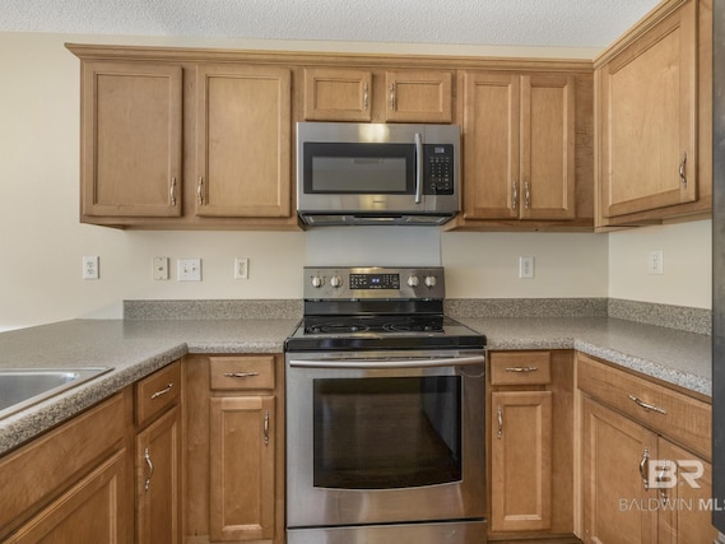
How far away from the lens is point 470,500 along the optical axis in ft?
5.14

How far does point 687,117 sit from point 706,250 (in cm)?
61

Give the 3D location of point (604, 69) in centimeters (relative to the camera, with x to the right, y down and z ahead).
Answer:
(110, -92, 179)

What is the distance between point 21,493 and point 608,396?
5.35ft

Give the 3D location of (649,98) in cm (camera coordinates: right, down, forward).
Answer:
(111, -67, 152)

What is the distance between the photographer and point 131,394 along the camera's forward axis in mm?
1204

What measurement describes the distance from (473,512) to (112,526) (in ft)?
4.10

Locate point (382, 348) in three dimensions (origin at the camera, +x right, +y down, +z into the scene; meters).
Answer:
(0.08, 0.30, 1.54)

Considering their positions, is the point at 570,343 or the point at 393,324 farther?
the point at 393,324

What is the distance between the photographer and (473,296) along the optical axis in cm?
218

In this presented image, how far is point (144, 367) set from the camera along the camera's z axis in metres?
1.23

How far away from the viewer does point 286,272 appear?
2137 millimetres

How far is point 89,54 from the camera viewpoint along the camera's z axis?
5.71 feet

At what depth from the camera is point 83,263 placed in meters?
2.10

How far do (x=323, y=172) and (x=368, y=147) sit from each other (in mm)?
235

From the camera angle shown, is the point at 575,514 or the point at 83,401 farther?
the point at 575,514

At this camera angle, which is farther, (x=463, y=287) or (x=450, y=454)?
(x=463, y=287)

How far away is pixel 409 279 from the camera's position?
2.06 meters

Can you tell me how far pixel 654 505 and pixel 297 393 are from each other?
1.20m

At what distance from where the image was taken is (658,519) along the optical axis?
1.16 m

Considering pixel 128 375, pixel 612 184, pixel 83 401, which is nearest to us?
pixel 83 401

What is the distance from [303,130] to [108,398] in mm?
1256

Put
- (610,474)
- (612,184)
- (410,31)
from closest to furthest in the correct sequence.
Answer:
(610,474), (612,184), (410,31)
